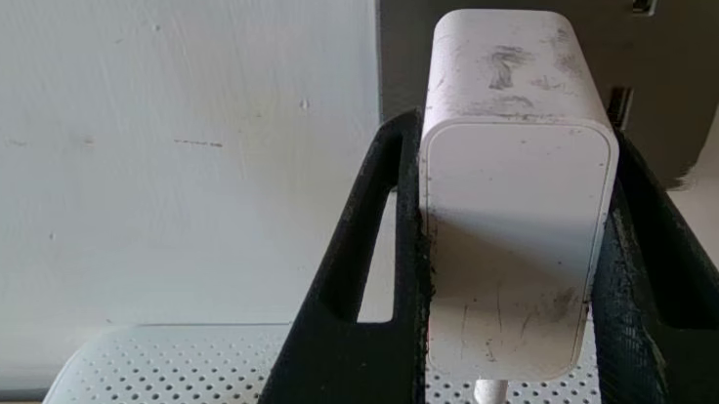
(1) If the white adapter is the target, which direction of camera turn would correct the aim, right or left?
(a) right
(b) left
Solution: (a) right
(2) Would cropping away the left half of the photo leave the white adapter in it?
(a) no
(b) yes
Solution: (b) yes
